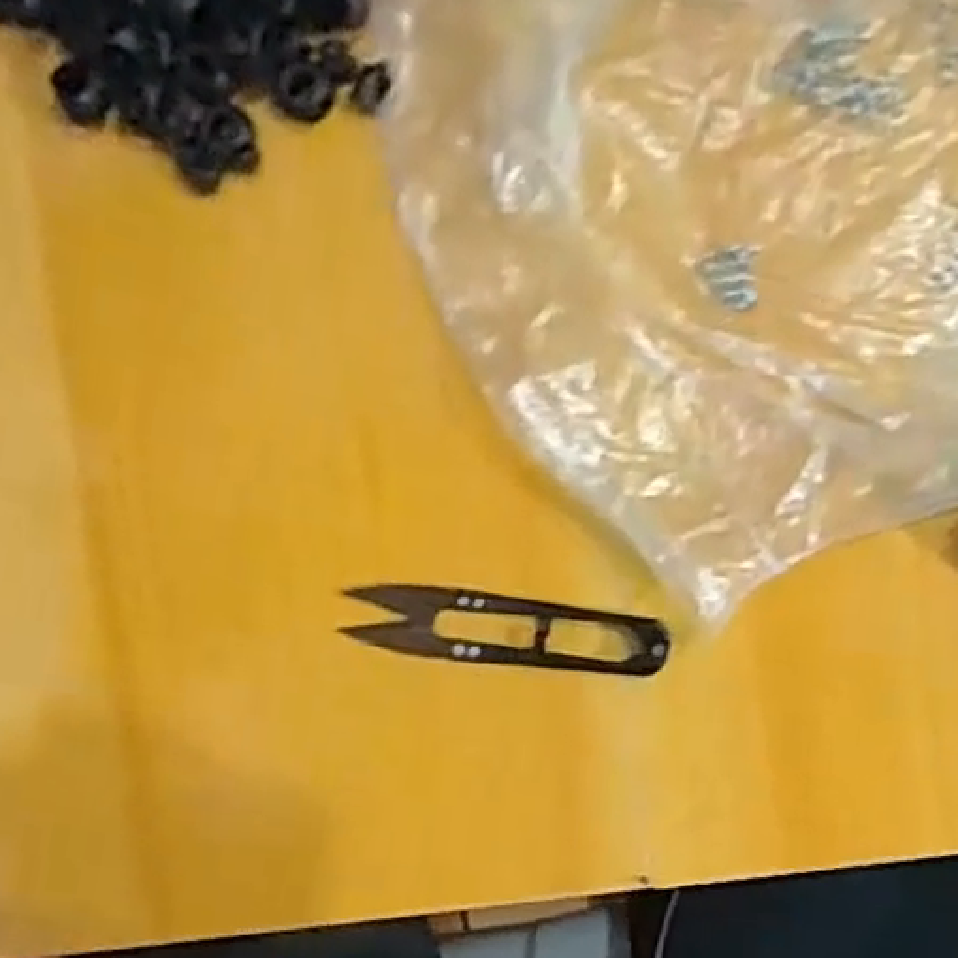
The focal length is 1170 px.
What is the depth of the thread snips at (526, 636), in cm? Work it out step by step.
Edge pixels: (344, 624), (669, 659)
Actual size: about 10.4 cm
Size in pixels = sqrt((669 - 344)^2 + (659 - 624)^2) = 327 px
Distance = focal length * actual size / size in pixels = 1170 * 10.4 / 327 = 37.2 cm
